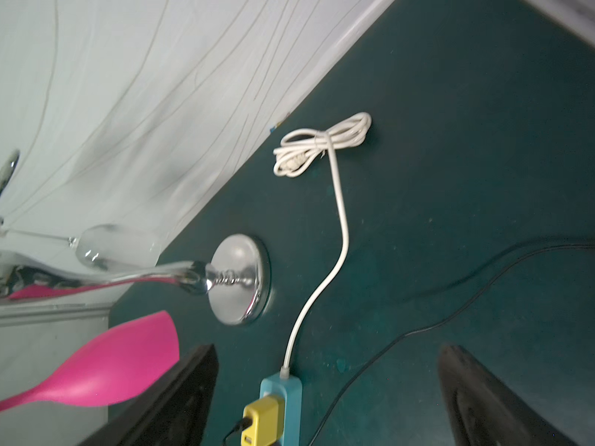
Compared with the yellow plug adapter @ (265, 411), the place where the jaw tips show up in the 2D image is higher.
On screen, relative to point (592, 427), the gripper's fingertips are higher.
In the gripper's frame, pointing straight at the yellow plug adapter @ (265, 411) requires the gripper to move down.
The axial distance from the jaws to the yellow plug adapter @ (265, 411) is 10.8 cm.
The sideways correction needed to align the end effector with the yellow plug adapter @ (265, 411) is 6.5 cm to the left.
